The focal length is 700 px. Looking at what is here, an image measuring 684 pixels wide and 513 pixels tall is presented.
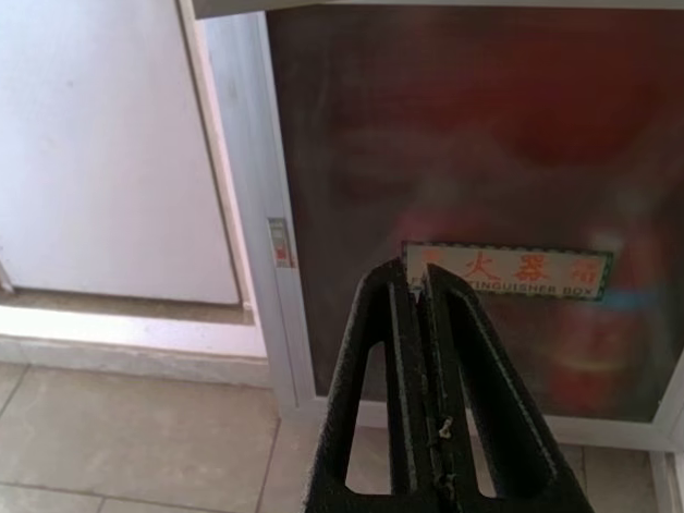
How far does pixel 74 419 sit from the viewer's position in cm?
144.8

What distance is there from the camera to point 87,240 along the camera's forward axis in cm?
134.6

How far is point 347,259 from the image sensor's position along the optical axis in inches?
38.65

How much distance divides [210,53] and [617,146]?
47.0cm

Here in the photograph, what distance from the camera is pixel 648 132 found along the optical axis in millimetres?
778

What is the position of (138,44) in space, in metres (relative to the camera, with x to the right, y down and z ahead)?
(-0.299, -0.313, 1.072)

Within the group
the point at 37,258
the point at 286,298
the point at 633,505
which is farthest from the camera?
the point at 37,258

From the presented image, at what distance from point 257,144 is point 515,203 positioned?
326mm

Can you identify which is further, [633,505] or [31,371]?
[31,371]

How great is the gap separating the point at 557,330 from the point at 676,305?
16.2 centimetres

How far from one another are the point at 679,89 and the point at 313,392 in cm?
72.6

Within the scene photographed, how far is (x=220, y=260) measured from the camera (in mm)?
1321

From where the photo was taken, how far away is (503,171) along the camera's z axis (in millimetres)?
845

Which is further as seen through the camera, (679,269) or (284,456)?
(284,456)

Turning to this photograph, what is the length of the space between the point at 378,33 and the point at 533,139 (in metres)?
0.212

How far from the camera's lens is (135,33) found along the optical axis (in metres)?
1.060

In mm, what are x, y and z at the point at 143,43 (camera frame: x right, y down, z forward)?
(-291, -313, 1069)

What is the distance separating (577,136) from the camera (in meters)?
0.798

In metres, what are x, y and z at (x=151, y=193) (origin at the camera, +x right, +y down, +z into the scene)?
(-0.329, -0.109, 1.249)

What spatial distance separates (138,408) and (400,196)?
846mm

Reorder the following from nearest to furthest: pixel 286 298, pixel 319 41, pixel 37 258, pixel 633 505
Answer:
pixel 319 41 < pixel 286 298 < pixel 633 505 < pixel 37 258

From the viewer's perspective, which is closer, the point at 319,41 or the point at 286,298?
the point at 319,41

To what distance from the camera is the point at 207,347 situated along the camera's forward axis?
1.444 metres
